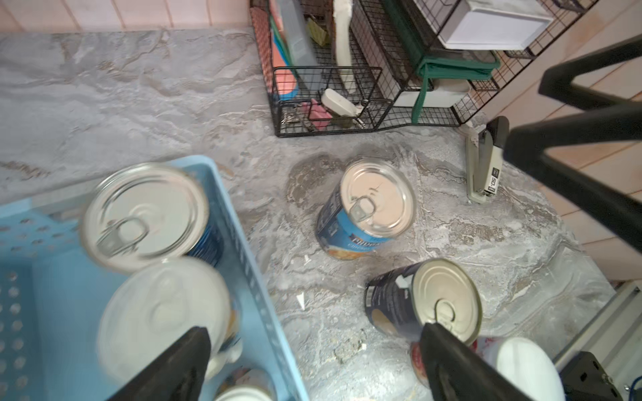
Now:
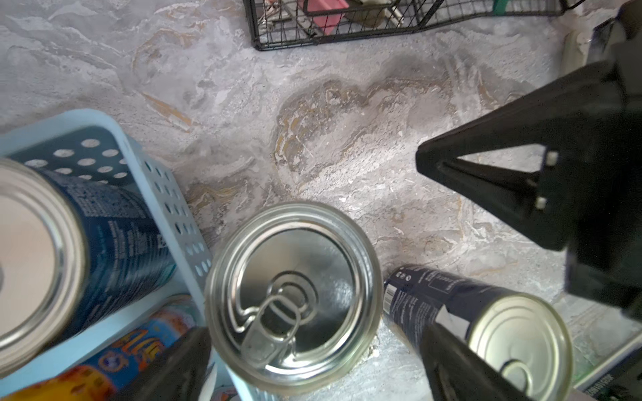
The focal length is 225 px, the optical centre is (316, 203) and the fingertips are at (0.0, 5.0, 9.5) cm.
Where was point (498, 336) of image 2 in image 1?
[431, 285]
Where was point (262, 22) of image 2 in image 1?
[282, 123]
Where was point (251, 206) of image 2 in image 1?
[270, 228]
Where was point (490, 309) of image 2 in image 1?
[423, 267]
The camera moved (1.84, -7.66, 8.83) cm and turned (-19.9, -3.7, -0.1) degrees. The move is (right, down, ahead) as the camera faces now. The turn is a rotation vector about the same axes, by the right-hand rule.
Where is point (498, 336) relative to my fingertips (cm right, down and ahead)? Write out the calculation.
Same point in image 1: (431, 285)
Lens distortion: small
Corrected for the turn = (431, 285) rotated by (19.9, 3.7, 0.1) degrees = (442, 205)
Parallax in y = 205 - 336 = -131 px
Pixels from centre = 205 - 203 = 2 px
Depth = (focal length * move down - pixels from centre * move ahead) / parallax = (225 * (-7.66) - 2 * 8.83) / (-131) = (-1723.5 - 17.66) / (-131) = -1741.16 / (-131) = 13.3 cm
Right of the camera ~ 10.8 cm
Down from the camera ~ 7.4 cm
From the fingertips = (right, down, depth) - fingertips = (10.8, 7.4, 13.3) - (0.0, 5.0, 9.5) = (10.8, 2.4, 3.8) cm
Is that point where the fingertips would close? no
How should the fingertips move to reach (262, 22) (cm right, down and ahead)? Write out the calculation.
Same point in image 1: (282, 123)
Lens distortion: small
Corrected for the turn = (282, 123) rotated by (19.9, 3.7, 0.1) degrees = (291, 19)
Parallax in x = 291 - 262 = 29 px
Pixels from centre = 291 - 316 = -25 px
Depth = (focal length * move right - pixels from centre * move ahead) / parallax = (225 * 1.84 - (-25) * 8.83) / 29 = (414 - (-220.75)) / 29 = 634.75 / 29 = 21.9 cm
Right of the camera ~ -5.2 cm
Down from the camera ~ -16.5 cm
From the fingertips = (right, down, depth) - fingertips = (-5.2, -16.5, 21.9) - (0.0, 5.0, 9.5) = (-5.2, -21.5, 12.4) cm
Is that point where the fingertips would close? no
